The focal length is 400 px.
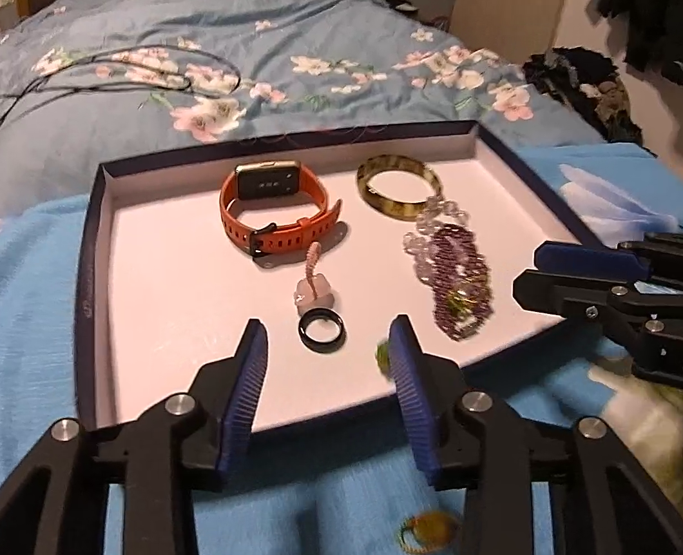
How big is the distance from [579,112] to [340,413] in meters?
1.655

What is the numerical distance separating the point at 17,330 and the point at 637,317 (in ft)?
0.934

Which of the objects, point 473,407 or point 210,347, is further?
point 210,347

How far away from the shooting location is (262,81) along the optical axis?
26.20 inches

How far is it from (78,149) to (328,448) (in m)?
0.414

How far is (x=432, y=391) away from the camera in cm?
8.8

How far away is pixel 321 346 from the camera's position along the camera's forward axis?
18.7 centimetres

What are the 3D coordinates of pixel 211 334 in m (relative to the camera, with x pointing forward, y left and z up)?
(0.186, 0.063, -0.029)

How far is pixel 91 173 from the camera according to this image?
35.8cm

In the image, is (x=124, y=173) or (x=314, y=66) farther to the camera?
(x=314, y=66)

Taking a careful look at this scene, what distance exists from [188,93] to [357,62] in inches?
17.51

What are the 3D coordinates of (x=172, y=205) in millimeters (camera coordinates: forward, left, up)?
(240, 111, 45)

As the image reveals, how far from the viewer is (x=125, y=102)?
0.421 meters

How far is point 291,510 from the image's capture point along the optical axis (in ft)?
0.457

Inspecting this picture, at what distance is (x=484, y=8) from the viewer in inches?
74.12

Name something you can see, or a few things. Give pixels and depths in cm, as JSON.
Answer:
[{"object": "shallow tray", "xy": [94, 261], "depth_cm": 18.1}]

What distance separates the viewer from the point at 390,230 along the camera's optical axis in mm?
249
